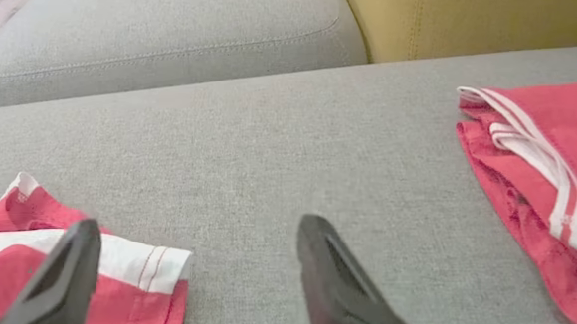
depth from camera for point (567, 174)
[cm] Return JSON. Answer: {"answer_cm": 27}
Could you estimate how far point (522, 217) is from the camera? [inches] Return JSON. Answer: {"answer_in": 11}
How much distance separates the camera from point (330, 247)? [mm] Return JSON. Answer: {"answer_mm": 99}
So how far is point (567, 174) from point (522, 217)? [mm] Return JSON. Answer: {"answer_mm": 30}
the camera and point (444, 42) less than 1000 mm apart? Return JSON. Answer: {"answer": true}
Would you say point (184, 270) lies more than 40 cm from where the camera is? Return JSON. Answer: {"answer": false}
